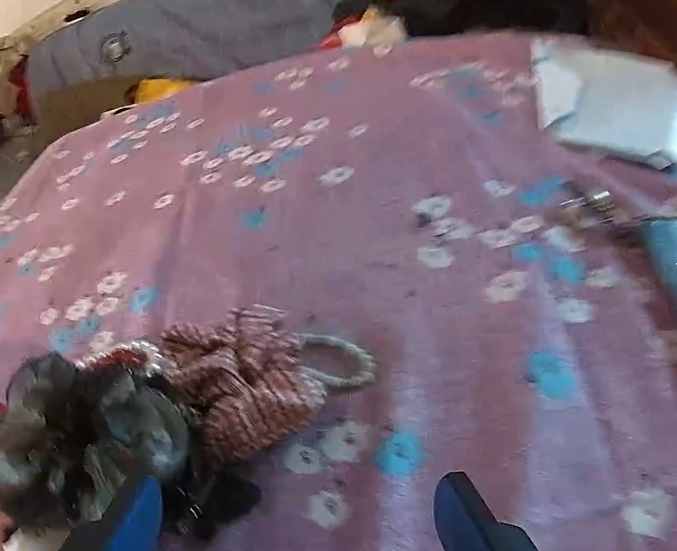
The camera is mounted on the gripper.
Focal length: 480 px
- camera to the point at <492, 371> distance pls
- 0.230 m
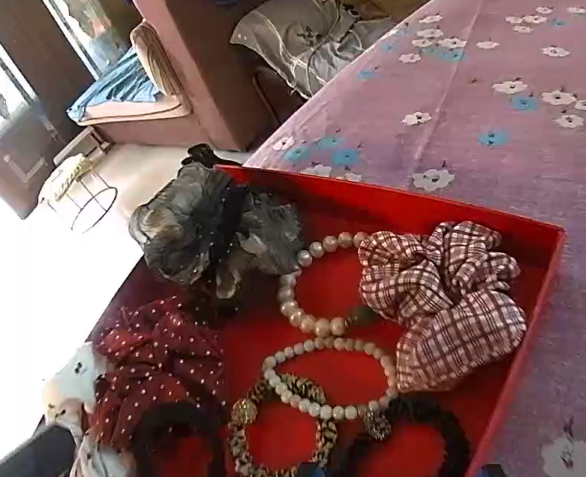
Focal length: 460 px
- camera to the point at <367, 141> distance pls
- 0.347 m
